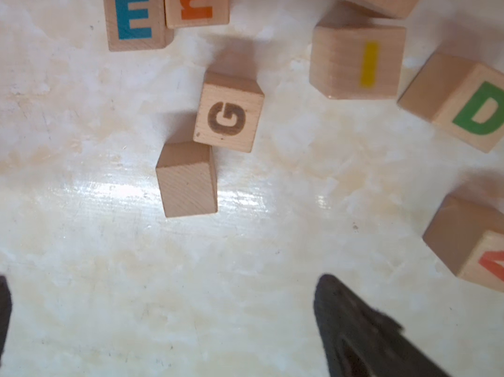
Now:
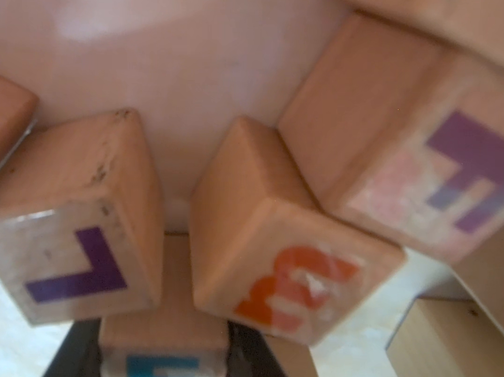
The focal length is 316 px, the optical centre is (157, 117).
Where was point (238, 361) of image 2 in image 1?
on the gripper
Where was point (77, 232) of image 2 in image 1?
out of view
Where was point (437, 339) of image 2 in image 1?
[320, 34]
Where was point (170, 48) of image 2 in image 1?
out of view
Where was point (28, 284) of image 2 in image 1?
out of view
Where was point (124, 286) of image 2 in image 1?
out of view
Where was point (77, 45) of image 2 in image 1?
out of view
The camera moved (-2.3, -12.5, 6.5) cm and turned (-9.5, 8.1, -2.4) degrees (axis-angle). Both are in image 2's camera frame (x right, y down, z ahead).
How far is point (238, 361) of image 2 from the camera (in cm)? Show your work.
In image 1: it moves with the camera, so can't triangulate
Depth by eye ≈ 6.7 cm
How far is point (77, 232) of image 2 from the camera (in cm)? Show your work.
In image 1: out of view, so can't triangulate
Depth by eye ≈ 5.6 cm
